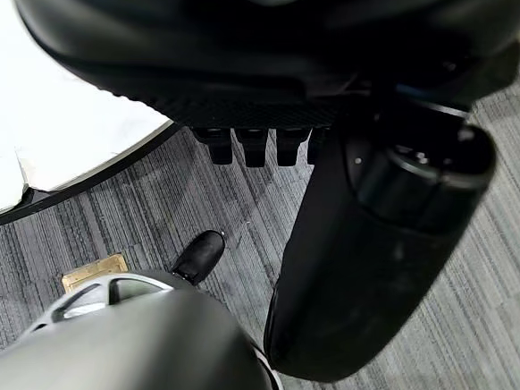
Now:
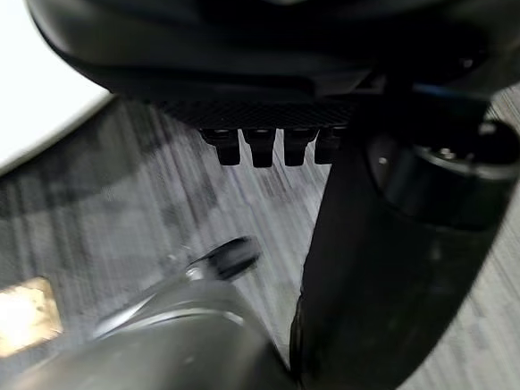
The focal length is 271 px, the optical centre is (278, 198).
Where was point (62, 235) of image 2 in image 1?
[130, 212]
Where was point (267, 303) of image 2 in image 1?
hidden
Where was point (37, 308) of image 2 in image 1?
hidden
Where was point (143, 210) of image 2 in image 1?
[204, 186]
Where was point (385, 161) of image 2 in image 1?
on the gripper
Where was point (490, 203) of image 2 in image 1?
on the gripper
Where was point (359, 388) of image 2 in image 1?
on the gripper
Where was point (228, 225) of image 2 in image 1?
[285, 199]
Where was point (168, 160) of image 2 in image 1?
hidden
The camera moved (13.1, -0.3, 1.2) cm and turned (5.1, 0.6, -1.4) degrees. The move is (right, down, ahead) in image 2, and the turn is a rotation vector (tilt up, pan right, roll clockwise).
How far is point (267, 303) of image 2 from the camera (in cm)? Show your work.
Same point in image 1: hidden, so can't triangulate
Estimated depth ≈ 61.3 cm
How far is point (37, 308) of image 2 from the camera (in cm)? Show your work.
Same point in image 1: hidden, so can't triangulate
Estimated depth ≈ 55.3 cm
